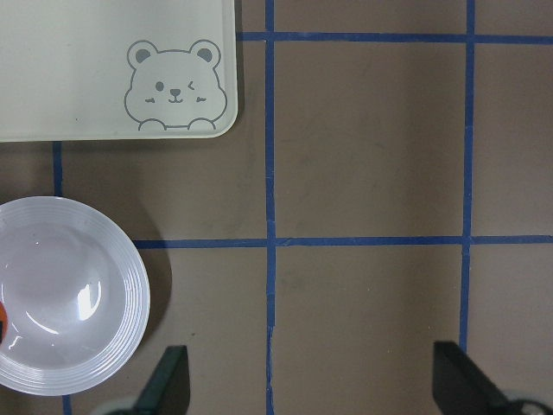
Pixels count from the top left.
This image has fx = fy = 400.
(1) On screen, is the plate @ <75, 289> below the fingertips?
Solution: no
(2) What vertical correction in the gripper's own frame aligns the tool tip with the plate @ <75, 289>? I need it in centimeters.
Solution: 7.1 centimeters down
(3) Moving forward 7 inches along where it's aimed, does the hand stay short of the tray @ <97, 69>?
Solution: yes
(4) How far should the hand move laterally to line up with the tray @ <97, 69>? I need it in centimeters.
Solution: 21.7 centimeters to the left
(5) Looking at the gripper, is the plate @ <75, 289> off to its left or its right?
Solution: left
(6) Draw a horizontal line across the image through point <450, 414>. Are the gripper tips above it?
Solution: yes
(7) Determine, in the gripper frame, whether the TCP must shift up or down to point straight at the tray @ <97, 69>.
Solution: up
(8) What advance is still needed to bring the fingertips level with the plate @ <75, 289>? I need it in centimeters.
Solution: 30.0 centimeters
